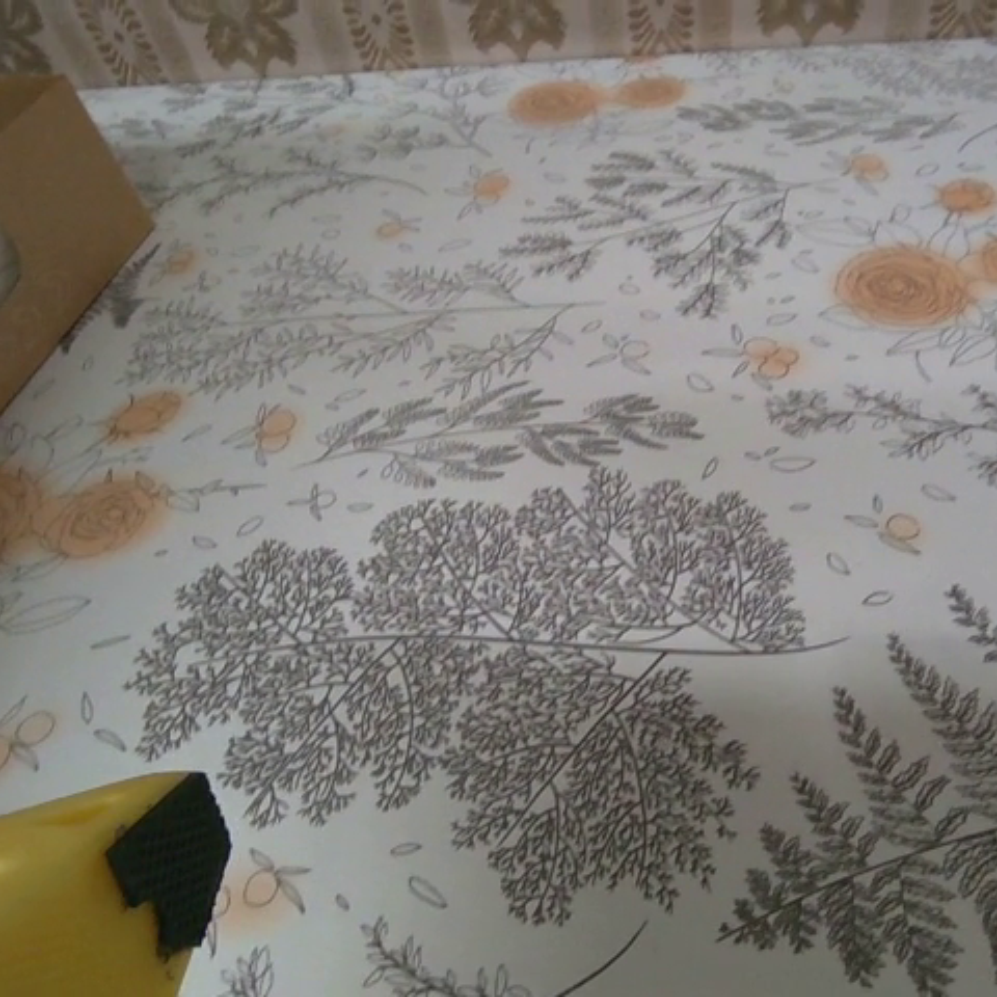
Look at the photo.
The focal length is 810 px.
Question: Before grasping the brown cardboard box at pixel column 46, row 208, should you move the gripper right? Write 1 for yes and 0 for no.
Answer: 0

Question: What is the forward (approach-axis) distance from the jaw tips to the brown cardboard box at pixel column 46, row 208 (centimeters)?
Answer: around 20.9 centimeters

